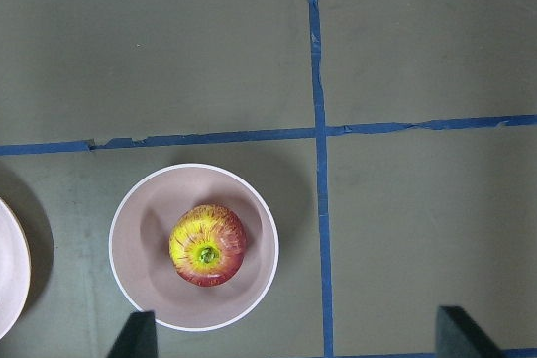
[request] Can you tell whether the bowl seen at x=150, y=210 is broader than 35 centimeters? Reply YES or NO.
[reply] NO
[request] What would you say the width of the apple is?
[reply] 6.7 centimeters
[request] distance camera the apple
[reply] 40.5 centimeters
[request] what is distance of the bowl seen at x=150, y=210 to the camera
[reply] 45.1 centimeters
